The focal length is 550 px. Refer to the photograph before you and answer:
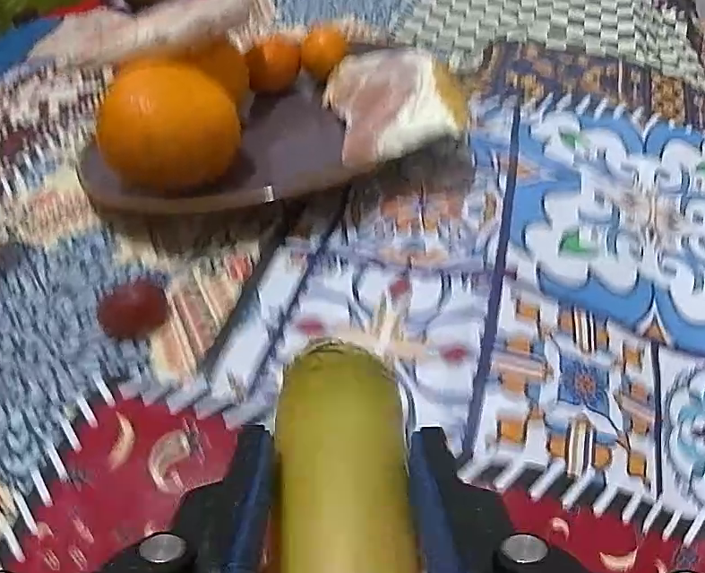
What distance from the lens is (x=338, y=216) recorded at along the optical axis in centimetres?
22.1

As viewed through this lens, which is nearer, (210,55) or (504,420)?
(504,420)

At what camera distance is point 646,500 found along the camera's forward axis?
14.3 cm

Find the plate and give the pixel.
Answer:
[299,148]

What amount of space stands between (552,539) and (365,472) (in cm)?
6.8

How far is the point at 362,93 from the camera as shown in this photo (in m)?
0.25

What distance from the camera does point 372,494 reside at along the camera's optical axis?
98 mm

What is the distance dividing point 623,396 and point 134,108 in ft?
0.69

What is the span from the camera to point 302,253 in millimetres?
207

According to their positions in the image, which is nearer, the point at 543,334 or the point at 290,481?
the point at 290,481

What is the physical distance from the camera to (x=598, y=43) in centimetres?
38.5

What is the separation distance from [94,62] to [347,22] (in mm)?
245

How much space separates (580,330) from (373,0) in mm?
379

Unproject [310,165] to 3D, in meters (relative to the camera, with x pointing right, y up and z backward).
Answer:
(-0.018, 0.054, -0.241)

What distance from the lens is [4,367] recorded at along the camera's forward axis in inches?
7.29

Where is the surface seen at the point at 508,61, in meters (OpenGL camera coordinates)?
(0.099, 0.143, -0.321)

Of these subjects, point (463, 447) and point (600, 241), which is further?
point (600, 241)

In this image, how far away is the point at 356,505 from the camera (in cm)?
9.5
